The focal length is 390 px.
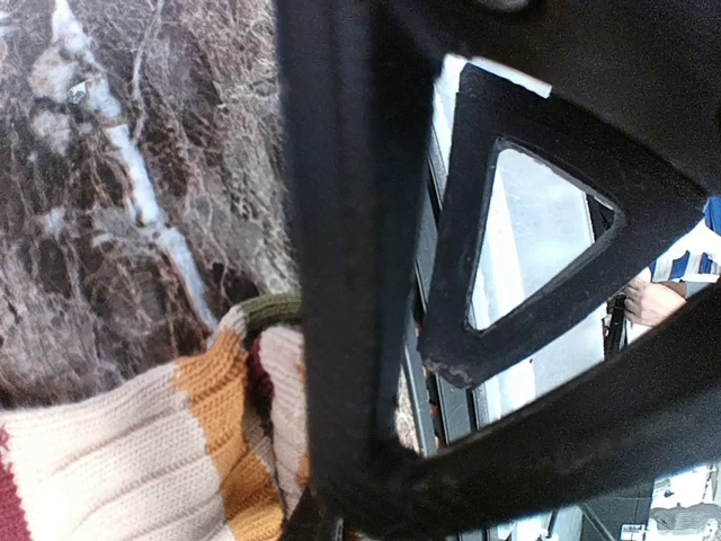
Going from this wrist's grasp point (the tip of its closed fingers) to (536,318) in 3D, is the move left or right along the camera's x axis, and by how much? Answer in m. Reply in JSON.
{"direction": "right", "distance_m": 0.040}

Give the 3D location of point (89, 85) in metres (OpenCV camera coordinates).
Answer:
(-0.059, -0.042, 0.067)

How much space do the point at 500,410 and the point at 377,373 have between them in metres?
0.18

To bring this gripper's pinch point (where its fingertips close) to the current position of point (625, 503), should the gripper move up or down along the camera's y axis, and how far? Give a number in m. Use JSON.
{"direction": "down", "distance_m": 0.245}

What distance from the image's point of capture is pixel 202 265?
85 millimetres

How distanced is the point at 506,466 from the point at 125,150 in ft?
0.29

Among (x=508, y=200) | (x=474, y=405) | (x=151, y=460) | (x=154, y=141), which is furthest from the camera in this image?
(x=508, y=200)

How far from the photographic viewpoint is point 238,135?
0.316 ft

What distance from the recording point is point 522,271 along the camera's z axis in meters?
0.23

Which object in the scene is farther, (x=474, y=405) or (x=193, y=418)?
(x=474, y=405)

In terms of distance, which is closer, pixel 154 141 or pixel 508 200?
pixel 154 141

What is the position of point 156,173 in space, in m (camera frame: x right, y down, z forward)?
(-0.045, -0.023, 0.079)

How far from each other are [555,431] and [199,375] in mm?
62

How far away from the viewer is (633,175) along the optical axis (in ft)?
0.22

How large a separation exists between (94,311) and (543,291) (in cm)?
9.7

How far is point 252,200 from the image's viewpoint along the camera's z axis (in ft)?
0.32

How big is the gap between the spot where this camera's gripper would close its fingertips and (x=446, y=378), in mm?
35

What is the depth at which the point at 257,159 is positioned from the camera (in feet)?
0.33

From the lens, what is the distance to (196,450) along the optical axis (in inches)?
2.56

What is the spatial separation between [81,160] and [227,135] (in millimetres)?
39

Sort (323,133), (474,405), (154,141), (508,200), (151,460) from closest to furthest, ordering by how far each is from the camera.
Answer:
1. (323,133)
2. (151,460)
3. (154,141)
4. (474,405)
5. (508,200)

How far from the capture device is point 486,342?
0.09 metres

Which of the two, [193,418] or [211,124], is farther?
[211,124]

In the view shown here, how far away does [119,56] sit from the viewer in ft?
0.24

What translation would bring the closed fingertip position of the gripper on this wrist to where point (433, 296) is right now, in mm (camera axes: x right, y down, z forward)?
(18, -48, 1)

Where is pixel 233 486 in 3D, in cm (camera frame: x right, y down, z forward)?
(-2.5, 4.5, 7.0)

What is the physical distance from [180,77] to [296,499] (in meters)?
0.11
